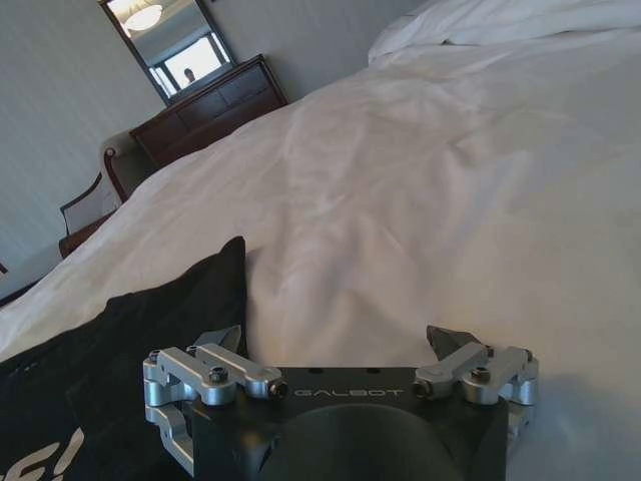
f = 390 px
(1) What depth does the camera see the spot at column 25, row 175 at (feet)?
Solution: 11.5
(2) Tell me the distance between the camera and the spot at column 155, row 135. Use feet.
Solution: 9.8
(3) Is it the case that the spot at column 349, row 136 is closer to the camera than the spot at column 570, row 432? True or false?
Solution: False.
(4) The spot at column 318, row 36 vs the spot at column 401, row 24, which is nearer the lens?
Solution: spot at column 401, row 24
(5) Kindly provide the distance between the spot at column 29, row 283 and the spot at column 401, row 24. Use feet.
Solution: 10.8
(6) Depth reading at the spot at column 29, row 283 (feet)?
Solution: 10.1
